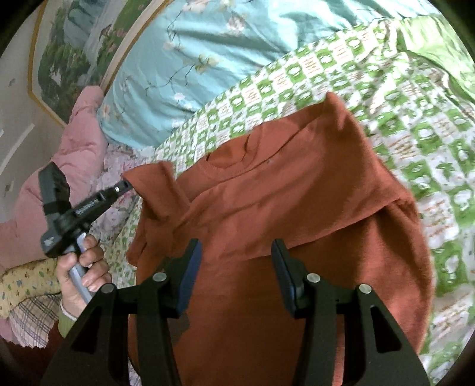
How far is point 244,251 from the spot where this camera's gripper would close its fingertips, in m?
0.106

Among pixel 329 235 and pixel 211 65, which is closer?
pixel 329 235

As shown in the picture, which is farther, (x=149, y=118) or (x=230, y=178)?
(x=149, y=118)

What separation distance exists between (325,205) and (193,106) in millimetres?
492

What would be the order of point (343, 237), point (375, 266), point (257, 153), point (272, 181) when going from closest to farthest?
point (375, 266) → point (343, 237) → point (272, 181) → point (257, 153)

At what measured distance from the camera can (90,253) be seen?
0.578ft

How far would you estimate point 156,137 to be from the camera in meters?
0.636

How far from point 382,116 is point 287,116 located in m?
0.174

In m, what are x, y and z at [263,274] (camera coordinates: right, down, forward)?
(0.032, 0.089, 0.193)

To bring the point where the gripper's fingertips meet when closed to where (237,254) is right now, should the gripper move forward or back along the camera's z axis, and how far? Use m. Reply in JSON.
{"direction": "forward", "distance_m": 0.105}

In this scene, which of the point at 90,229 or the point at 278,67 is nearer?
the point at 278,67

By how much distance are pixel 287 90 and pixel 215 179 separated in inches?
10.09

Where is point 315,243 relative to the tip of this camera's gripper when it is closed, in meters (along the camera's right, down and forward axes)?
(0.078, 0.011, 0.033)

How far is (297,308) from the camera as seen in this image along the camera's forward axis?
0.211 feet

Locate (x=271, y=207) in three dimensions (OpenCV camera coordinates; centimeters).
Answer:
(4.6, 1.6, 23.7)

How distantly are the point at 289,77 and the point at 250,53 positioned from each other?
0.124 m

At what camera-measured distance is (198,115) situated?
19.44 inches

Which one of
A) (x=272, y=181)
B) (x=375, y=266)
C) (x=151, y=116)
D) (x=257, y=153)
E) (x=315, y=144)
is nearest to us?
(x=375, y=266)

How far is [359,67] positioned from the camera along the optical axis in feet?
0.746

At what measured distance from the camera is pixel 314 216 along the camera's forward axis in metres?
0.178

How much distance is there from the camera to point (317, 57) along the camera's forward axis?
0.913ft

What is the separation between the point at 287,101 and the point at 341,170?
0.226 meters

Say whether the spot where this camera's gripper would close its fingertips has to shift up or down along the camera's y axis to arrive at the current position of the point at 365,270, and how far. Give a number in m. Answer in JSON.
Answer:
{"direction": "down", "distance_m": 0.021}

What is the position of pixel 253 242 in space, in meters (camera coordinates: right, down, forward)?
(0.022, 0.059, 0.226)

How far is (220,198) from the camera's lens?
314 millimetres

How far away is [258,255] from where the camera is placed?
0.210 meters

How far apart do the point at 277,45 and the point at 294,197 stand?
363 mm
